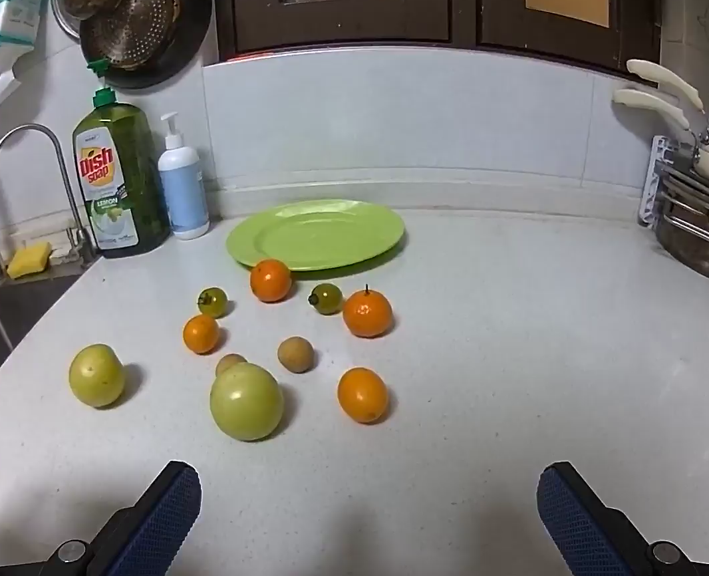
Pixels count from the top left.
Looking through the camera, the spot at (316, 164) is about 60.4cm away.
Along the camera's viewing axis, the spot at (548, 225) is 56.5cm out.
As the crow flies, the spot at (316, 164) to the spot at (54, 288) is 47.0cm.
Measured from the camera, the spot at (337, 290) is 37.3cm away.
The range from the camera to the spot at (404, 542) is 18.6cm.
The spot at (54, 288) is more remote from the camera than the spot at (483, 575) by 37.7cm.
